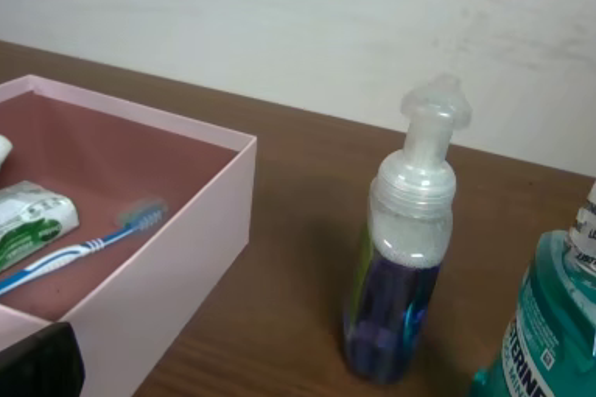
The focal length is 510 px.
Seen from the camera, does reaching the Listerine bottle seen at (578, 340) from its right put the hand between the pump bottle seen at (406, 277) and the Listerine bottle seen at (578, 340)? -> no
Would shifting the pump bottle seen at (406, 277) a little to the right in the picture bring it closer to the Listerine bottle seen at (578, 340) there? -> yes
